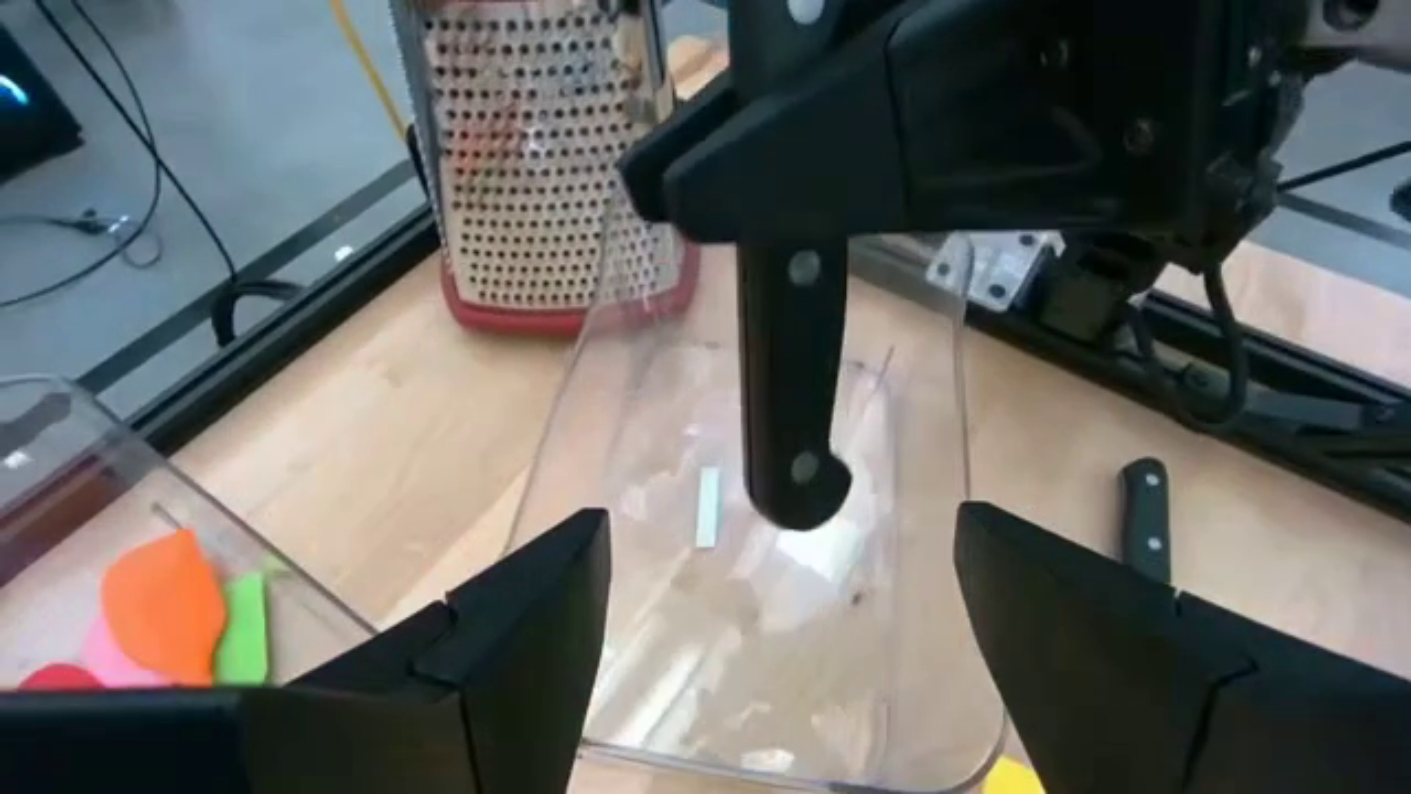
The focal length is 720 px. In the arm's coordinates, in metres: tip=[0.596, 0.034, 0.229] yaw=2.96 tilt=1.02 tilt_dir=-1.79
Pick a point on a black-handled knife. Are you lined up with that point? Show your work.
Black-handled knife: pixel (1143, 473)
Going straight down, the gripper lands: below the picture
Error right in the picture: about 0.218 m
Error up in the picture: about 0.143 m
Picture right, in the arm's axes = (cos(yaw), sin(yaw)) = (cos(2.96), sin(2.96)) = (-0.984, 0.181)
Picture up, in the arm's axes = (-sin(yaw), cos(yaw)) = (-0.181, -0.984)
Move = error right * picture right + error up * picture up = 0.218 * (-0.984, 0.181) + 0.143 * (-0.181, -0.984) = (-0.240, -0.101) m
Target = tip + move = (0.596, 0.034) + (-0.240, -0.101) = (0.356, -0.067) m
Distance to move = sqrt((-0.240)^2 + (-0.101)^2) = 0.260 m
Lined up (within 0.02 m)? 0.260 >= 0.02, so no
